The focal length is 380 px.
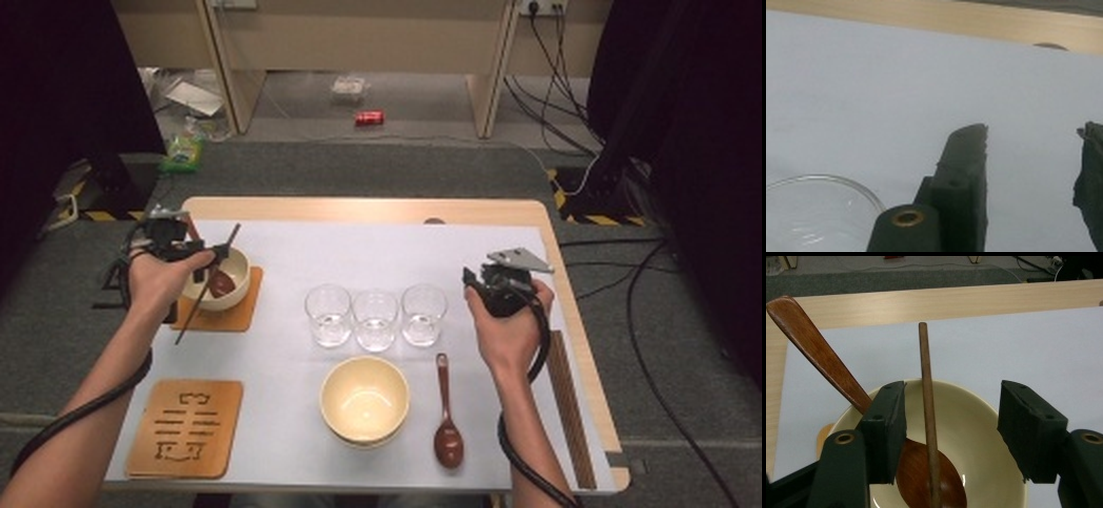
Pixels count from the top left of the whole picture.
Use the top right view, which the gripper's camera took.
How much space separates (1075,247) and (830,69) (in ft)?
0.822

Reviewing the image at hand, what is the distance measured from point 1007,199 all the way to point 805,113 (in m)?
0.173

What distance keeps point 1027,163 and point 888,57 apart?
0.547 feet

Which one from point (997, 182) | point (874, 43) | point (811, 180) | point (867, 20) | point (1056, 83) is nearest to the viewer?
point (811, 180)

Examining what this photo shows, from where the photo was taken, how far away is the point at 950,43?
35.2cm

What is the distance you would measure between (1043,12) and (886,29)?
167 millimetres

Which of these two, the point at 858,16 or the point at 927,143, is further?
the point at 858,16

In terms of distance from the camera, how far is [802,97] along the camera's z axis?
33.0 cm

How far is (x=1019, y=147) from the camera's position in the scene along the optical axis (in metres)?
0.259

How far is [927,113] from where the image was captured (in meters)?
0.295

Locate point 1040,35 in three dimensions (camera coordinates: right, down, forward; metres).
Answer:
(0.107, -0.092, 0.378)

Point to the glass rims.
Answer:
(777, 216)

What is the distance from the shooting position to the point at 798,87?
0.340 m

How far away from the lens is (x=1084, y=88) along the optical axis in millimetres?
286

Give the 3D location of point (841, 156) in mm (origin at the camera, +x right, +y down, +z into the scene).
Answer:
(-63, 21, 281)

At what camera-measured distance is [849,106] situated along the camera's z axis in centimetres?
31.5

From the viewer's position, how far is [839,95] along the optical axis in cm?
32.4

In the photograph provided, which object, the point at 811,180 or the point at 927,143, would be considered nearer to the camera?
the point at 811,180
